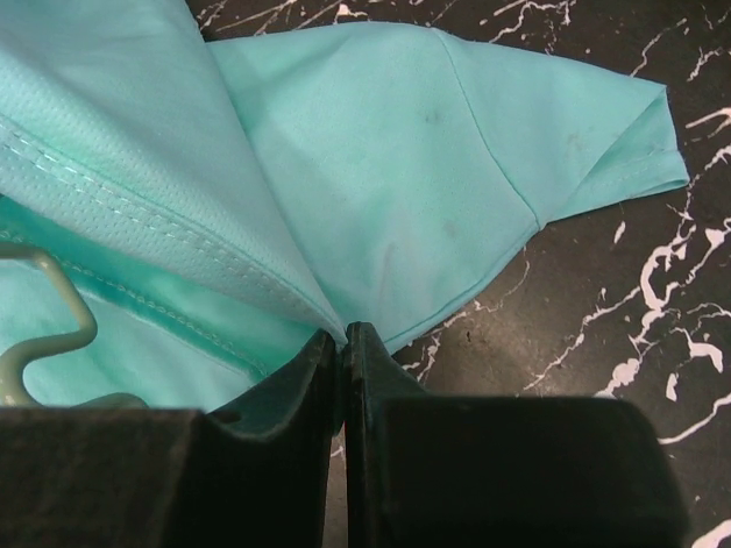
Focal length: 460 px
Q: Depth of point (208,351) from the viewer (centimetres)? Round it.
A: approximately 20 centimetres
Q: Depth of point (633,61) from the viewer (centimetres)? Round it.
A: approximately 21 centimetres
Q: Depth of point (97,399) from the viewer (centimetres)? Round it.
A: approximately 20 centimetres
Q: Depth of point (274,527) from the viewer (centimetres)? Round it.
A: approximately 6 centimetres
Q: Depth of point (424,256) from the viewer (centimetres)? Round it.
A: approximately 20 centimetres
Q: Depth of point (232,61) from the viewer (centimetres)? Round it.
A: approximately 21 centimetres
